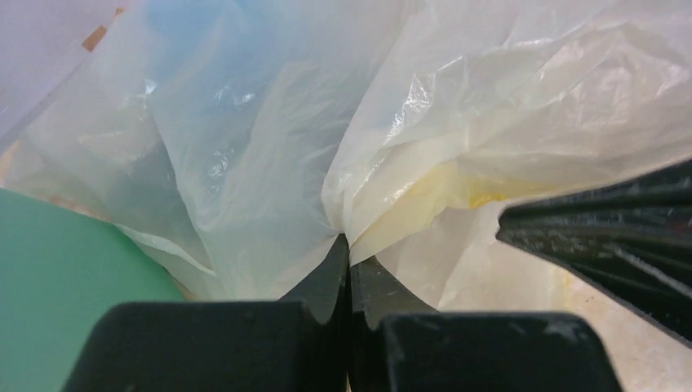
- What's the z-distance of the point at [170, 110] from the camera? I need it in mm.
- Approx. 274 mm
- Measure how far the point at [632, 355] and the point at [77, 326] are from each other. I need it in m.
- Approx. 0.41 m
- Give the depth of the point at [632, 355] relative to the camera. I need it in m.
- Approx. 0.30 m
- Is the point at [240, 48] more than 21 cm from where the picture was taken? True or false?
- True
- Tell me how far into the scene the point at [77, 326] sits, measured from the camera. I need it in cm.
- Approx. 19 cm
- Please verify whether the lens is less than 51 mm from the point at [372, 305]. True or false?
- False
